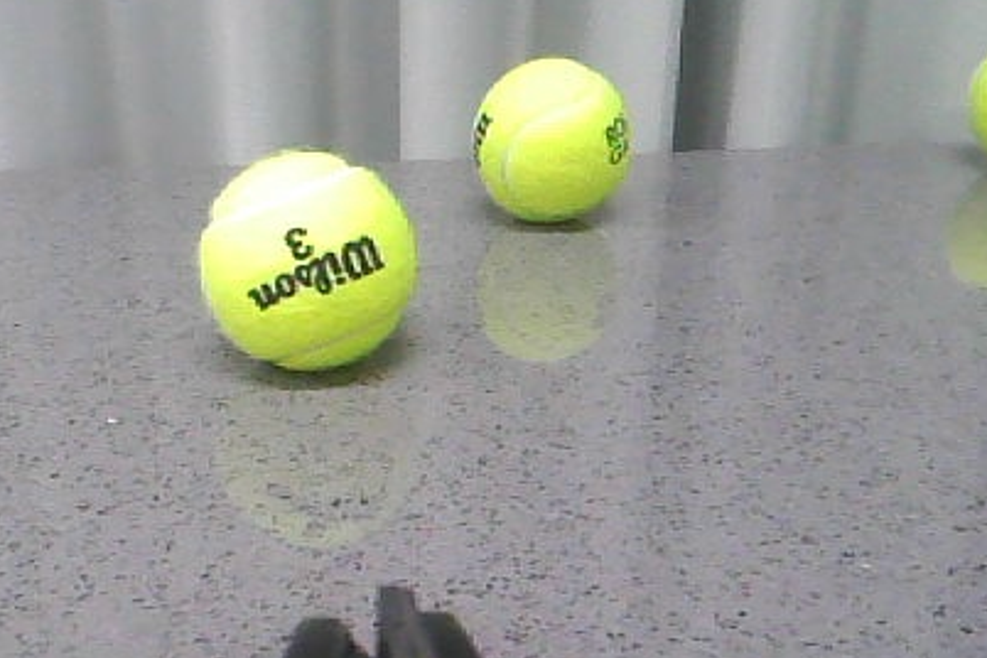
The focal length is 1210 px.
**If the image were flipped so that left becomes right, which side of the Wilson ball at column 310, row 241 would the tennis ball at column 551, row 131 be on, right or left?
A: right B: left**
B

**Which direction, left or right in the image, do you nudge the tennis ball at column 551, row 131 to move it nearer the Wilson ball at column 310, row 241?
A: left B: right**
A

